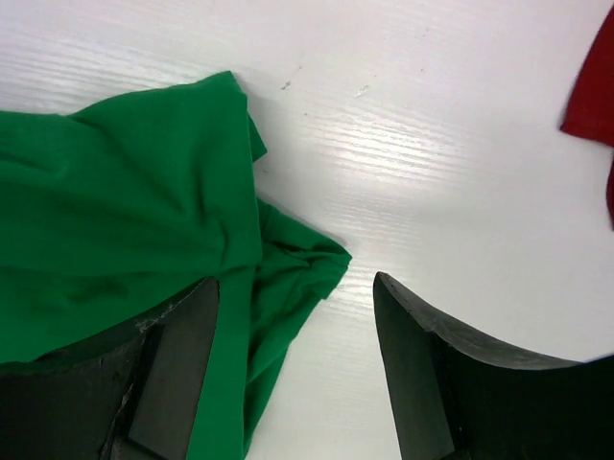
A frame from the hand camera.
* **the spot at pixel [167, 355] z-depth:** 10 cm.
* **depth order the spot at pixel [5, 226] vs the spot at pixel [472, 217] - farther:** The spot at pixel [472, 217].
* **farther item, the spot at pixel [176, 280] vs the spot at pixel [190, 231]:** The spot at pixel [176, 280].
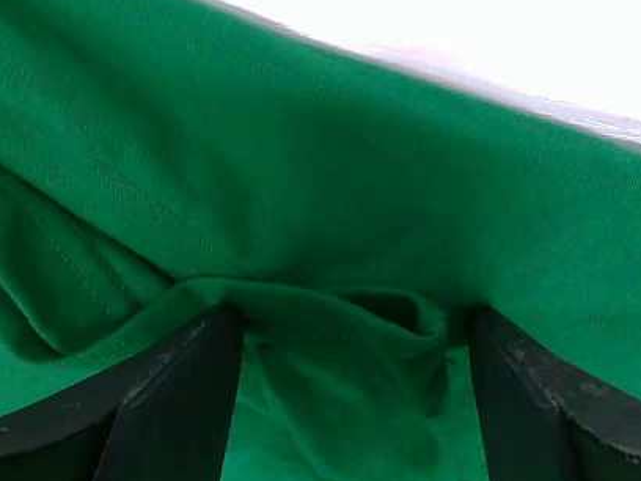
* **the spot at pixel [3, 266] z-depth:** 14 cm.
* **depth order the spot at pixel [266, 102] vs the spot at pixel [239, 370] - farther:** The spot at pixel [239, 370].
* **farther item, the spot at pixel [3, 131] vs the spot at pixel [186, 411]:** The spot at pixel [3, 131].
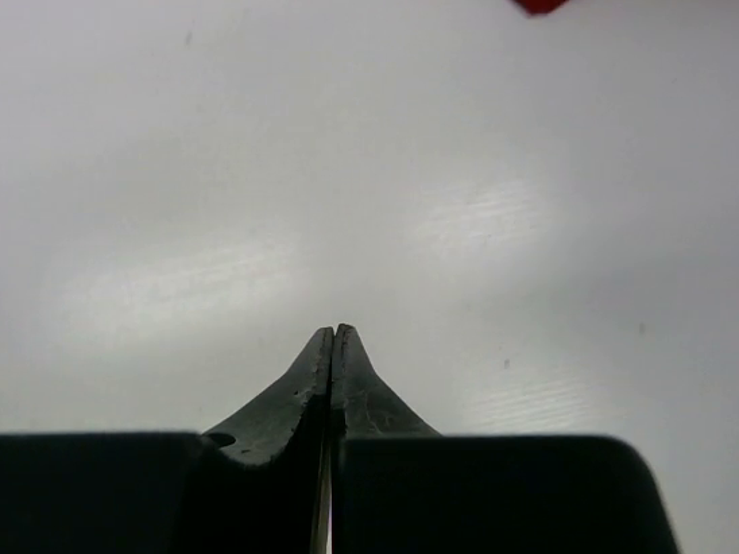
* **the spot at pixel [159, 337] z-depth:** 36 cm.
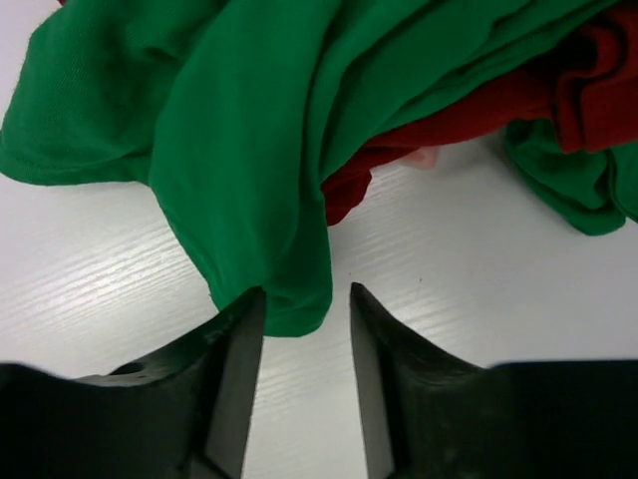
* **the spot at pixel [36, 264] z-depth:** 22 cm.
